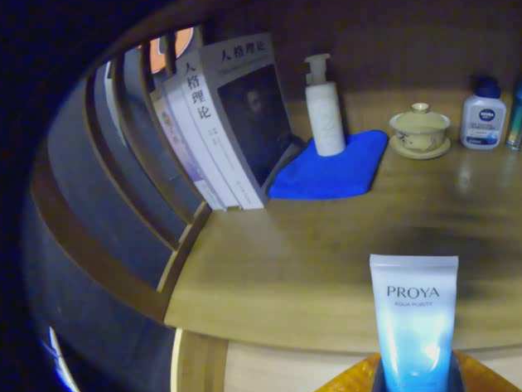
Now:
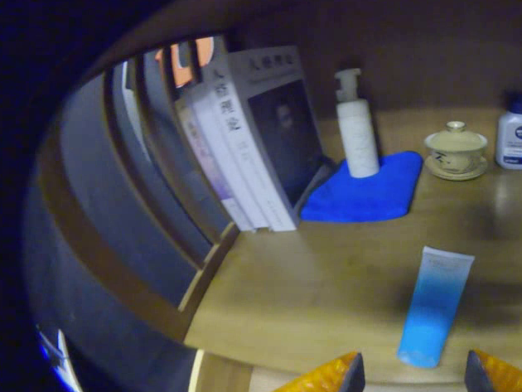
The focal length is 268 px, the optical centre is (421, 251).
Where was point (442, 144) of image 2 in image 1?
[406, 125]
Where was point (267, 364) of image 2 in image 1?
[241, 338]
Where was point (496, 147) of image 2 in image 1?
[460, 128]
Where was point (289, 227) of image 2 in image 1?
[257, 205]
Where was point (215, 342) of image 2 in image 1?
[193, 320]
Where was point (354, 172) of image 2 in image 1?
[320, 151]
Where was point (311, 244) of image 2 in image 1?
[278, 221]
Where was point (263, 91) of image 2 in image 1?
[233, 79]
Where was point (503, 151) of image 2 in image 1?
[466, 132]
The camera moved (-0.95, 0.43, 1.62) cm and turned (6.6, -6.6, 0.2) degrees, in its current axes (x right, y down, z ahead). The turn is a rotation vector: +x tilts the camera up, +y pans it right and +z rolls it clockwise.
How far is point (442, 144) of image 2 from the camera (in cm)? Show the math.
Match in image 1: (406, 125)
Lens distortion: too large to triangulate
Estimated depth ≈ 31.0 cm
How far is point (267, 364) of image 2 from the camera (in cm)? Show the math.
Match in image 1: (241, 338)
Lens distortion: too large to triangulate
Estimated depth ≈ 17.8 cm
